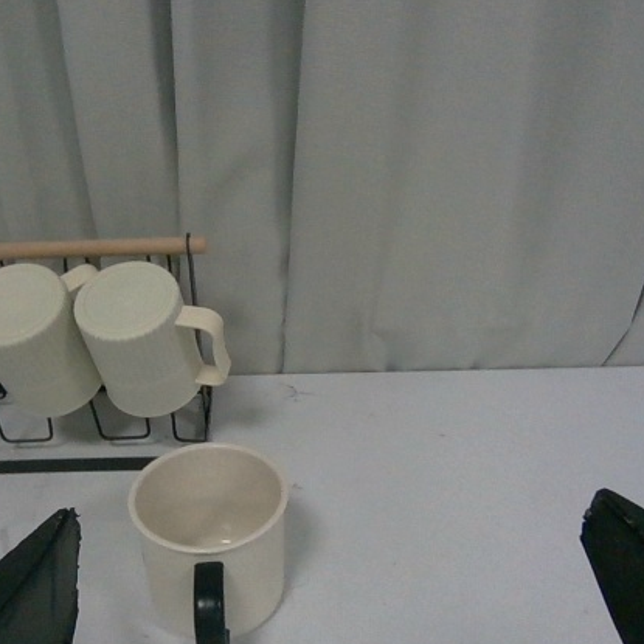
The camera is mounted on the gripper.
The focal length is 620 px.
| the cup at pixel column 210, row 502 width estimate | 79 mm |
| camera range to the cup at pixel column 210, row 502 | 425 mm |
| the cup at pixel column 210, row 502 max extent | 118 mm |
| range the cup at pixel column 210, row 502 to the rack at pixel column 171, row 249 | 195 mm |
